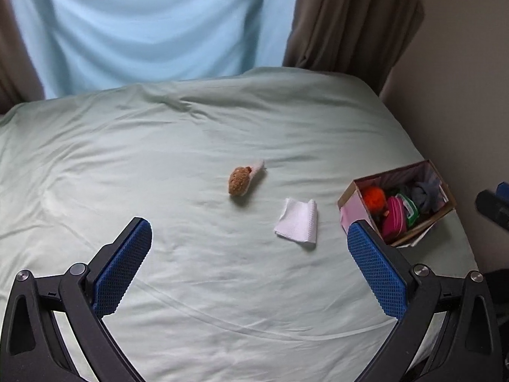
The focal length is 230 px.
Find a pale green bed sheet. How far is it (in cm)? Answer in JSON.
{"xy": [136, 157], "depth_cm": 55.9}
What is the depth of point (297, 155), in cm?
63.3
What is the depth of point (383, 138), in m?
0.721
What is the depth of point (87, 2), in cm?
59.7
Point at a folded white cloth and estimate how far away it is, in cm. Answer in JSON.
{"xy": [297, 222], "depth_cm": 49.6}
